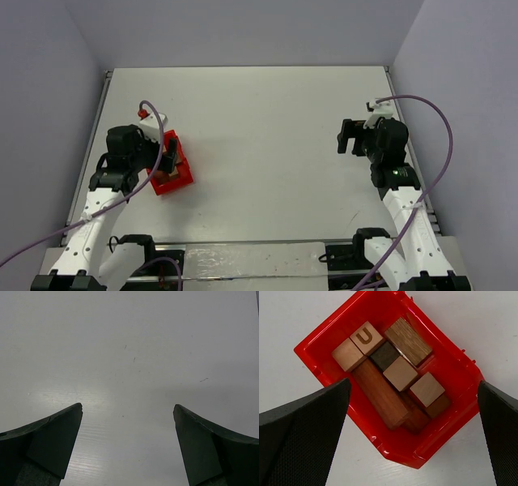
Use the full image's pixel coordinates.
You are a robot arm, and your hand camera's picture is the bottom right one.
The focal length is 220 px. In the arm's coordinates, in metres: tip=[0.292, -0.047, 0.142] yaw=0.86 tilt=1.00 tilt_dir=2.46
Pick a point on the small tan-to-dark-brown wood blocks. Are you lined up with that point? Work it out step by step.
Small tan-to-dark-brown wood blocks: at (397, 373)
Spot straight below the gripper: (422, 383)
Gap right in the image ≈ -0.030 m
Gap up in the image ≈ 0.011 m
Image right, in the arm's axes = (cos(yaw), sin(yaw)) = (cos(0.86), sin(0.86)) = (0.652, 0.758)
Image up, in the arm's axes = (-sin(yaw), cos(yaw)) = (-0.758, 0.652)
Move = gap right · image right + gap up · image up = -0.030 · (0.652, 0.758) + 0.011 · (-0.758, 0.652) = (-0.028, -0.016) m
Goal = tip + move = (0.292, -0.047) + (-0.028, -0.016) = (0.264, -0.063) m
Distance to move = √((-0.028)² + (-0.016)²) = 0.032 m
Lined up (within 0.02 m)? 0.032 ≥ 0.02, so no
